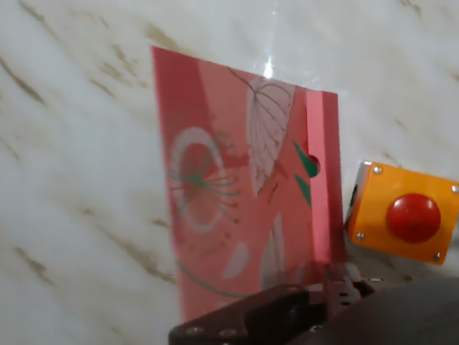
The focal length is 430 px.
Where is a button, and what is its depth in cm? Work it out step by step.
Position in the image: (412, 214)
Edges: (413, 194), (413, 242)
Size in the image = 242 - 194 = 48 px
Physical size ≈ 3.9 cm
Depth = focal length · physical size / size in the image = 430 · 3.9 / 48 = 34.9 cm
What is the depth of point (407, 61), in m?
0.411
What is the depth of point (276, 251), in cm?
33.5
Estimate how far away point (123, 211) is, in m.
0.440
